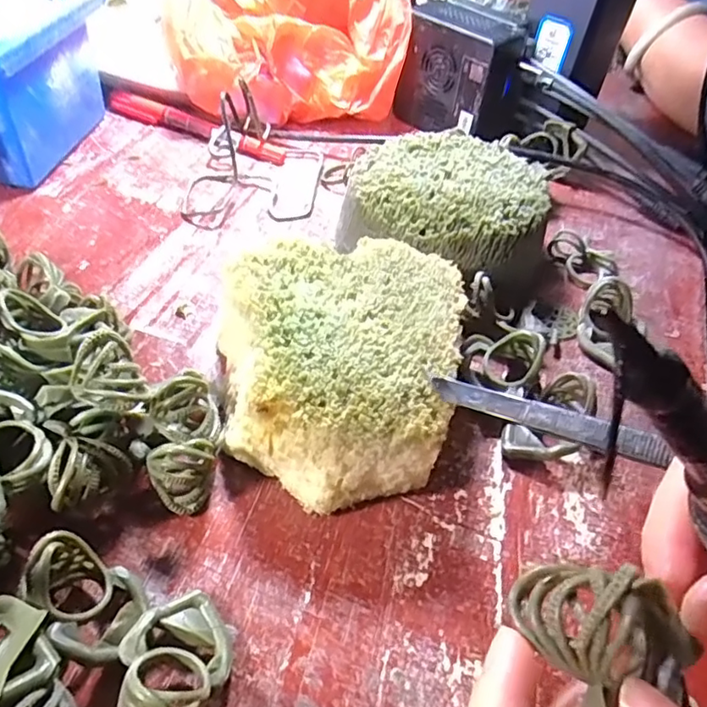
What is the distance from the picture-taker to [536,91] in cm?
39.2

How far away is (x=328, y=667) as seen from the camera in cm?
17.6

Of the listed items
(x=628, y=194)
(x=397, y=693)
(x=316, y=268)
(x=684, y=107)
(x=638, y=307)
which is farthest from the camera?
(x=684, y=107)

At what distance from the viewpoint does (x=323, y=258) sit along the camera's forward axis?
0.822 feet

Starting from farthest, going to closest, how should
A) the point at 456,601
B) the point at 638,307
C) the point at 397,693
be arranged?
the point at 638,307, the point at 456,601, the point at 397,693

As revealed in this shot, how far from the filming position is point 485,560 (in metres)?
0.204

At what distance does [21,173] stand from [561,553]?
1.110ft

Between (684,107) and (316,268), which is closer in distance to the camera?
(316,268)

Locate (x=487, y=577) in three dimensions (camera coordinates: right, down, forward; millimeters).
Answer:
(46, 77, 200)

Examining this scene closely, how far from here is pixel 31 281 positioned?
26.5 centimetres

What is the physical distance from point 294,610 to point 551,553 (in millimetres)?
93

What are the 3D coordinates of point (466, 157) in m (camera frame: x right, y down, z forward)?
(0.060, -0.105, 0.315)

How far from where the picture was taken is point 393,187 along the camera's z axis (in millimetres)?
292

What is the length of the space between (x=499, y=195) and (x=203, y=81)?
218mm

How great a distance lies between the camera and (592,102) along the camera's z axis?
373 mm

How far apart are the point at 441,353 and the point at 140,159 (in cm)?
26.3

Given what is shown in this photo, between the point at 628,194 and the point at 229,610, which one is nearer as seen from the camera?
the point at 229,610

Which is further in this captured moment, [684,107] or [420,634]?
[684,107]

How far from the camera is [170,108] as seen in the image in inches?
15.82

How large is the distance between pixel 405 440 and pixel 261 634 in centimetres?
7.6

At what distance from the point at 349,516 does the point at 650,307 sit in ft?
0.680

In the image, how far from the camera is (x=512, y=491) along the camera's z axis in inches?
8.86

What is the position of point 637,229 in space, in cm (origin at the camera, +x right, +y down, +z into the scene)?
(17.6, -7.6, 36.6)
